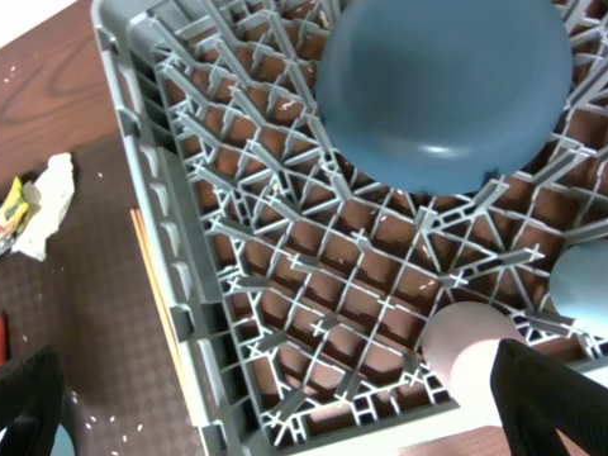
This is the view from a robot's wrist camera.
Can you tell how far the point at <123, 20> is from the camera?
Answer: 16.4 inches
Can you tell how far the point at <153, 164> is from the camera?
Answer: 15.0 inches
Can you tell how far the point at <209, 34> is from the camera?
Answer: 18.0 inches
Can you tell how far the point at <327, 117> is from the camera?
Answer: 13.3 inches
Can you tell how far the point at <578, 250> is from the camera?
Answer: 12.8 inches
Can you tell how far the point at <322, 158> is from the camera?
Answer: 15.9 inches
